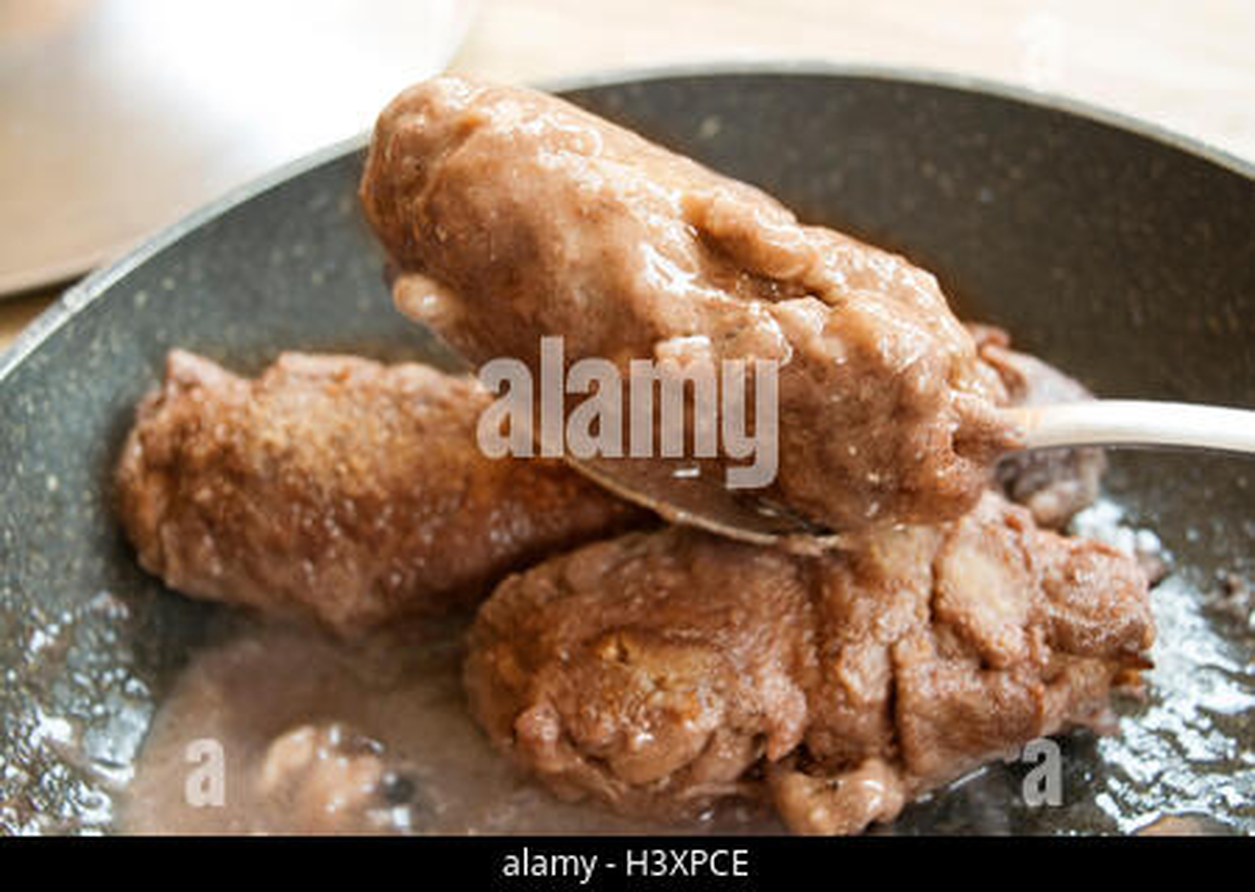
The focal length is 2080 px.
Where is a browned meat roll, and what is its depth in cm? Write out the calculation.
Position in the image: (801, 662)
Edges: (472, 695), (1153, 634)
Size in pixels = sqrt((1153 - 472)^2 + (695 - 634)^2) = 684 px
True size ≈ 10.0 cm
Distance = focal length * true size / size in pixels = 2080 * 10.0 / 684 = 30.4 cm
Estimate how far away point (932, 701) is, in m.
0.30
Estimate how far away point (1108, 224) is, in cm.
36.7
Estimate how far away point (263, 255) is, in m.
0.37
